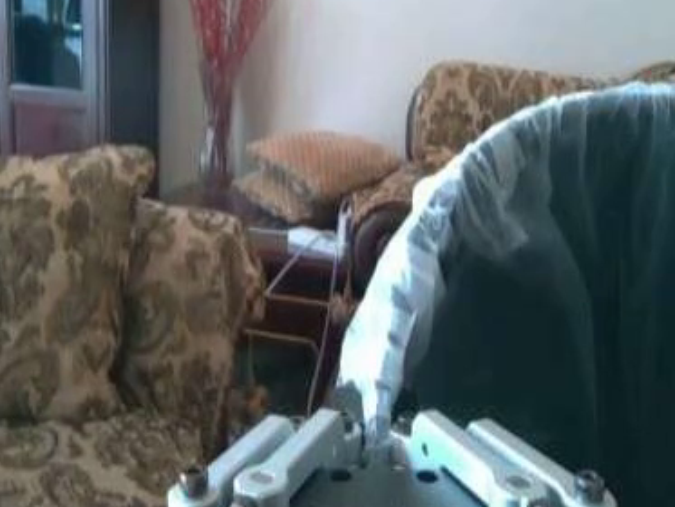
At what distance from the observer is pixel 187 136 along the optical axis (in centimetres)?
260.2

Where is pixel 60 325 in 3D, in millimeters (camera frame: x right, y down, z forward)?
(-475, 91, 1016)

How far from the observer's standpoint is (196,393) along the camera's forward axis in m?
1.077

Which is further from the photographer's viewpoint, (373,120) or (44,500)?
(373,120)

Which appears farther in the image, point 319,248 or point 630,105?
point 319,248

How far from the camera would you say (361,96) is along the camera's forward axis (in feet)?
8.006

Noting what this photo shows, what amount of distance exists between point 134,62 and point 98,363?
5.185 feet

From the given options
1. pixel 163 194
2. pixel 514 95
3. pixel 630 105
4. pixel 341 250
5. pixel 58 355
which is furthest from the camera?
pixel 163 194

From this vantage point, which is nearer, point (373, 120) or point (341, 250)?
point (341, 250)

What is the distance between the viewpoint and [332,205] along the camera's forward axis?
1927mm

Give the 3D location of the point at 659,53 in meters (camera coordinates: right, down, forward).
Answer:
(1.238, -0.578, 2.223)

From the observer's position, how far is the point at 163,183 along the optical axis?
8.575 ft

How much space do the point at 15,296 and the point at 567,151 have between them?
3.343 ft

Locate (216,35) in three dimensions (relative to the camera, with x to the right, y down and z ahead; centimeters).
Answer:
(-48.3, -65.1, 230.6)

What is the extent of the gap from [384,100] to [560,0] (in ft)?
2.444

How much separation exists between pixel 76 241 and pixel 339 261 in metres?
0.779

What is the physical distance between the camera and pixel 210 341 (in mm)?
1097

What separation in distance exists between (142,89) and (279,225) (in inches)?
36.03

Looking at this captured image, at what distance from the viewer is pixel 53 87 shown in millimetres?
2257

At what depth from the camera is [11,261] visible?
1.040 m

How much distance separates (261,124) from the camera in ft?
8.304

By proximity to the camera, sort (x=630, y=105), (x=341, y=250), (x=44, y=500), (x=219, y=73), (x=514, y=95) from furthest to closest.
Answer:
(x=219, y=73), (x=514, y=95), (x=341, y=250), (x=44, y=500), (x=630, y=105)

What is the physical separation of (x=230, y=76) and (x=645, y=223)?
2.245m
